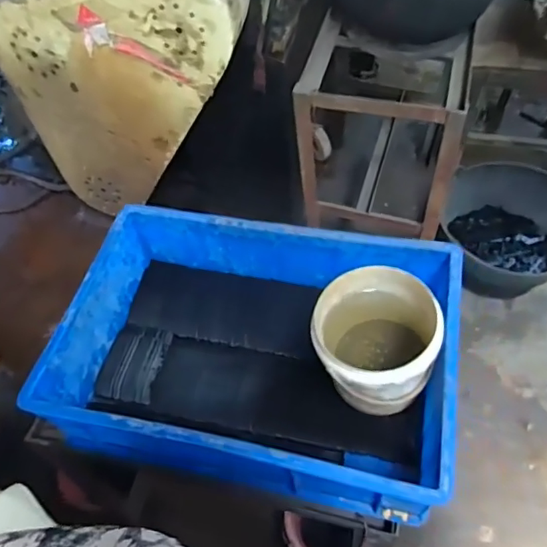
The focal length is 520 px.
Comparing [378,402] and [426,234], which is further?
[426,234]

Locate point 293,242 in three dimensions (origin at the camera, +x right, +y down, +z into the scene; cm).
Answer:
(3.0, -4.7, 78.7)

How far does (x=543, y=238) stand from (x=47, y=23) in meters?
1.436

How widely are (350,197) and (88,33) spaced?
1.022m

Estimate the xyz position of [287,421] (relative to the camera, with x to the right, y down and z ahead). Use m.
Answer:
(0.020, 0.214, 0.757)

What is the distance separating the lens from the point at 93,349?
30.25 inches

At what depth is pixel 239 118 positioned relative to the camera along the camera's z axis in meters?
1.383

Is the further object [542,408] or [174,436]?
[542,408]

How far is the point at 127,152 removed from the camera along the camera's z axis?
139.0 centimetres

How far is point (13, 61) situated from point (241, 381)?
95.2 centimetres

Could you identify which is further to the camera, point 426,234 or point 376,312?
point 426,234

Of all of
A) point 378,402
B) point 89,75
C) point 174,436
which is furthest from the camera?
point 89,75

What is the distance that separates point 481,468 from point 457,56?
40.30 inches

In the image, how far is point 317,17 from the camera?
4.282ft

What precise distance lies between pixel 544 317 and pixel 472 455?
48.9 centimetres

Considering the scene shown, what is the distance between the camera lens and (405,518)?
2.183 ft

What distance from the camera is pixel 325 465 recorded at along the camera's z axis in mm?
572

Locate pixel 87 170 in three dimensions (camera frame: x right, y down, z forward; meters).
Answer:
(-0.529, -0.292, 1.488)

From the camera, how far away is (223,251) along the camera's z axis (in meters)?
0.839

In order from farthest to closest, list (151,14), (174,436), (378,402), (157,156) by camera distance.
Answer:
(157,156) → (151,14) → (378,402) → (174,436)

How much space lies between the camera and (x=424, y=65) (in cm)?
207.1

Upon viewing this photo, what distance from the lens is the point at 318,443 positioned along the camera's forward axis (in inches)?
28.90

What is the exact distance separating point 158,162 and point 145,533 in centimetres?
119.5
